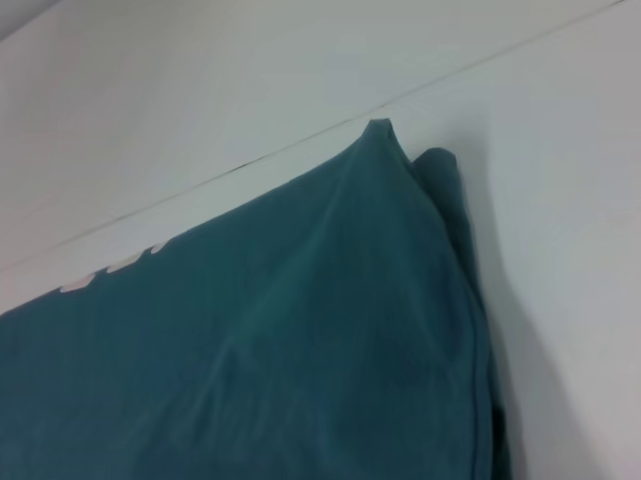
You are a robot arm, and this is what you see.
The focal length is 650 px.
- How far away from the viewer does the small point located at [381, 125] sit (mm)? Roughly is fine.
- 378 mm
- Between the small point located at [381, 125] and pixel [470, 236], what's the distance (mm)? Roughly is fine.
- 105 mm
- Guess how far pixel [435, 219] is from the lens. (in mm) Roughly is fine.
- 314 mm
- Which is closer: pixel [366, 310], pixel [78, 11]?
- Pixel [366, 310]
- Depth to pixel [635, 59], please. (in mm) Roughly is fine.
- 310 mm
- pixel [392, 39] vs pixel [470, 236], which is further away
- Pixel [392, 39]
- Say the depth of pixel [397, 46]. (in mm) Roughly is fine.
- 433 mm
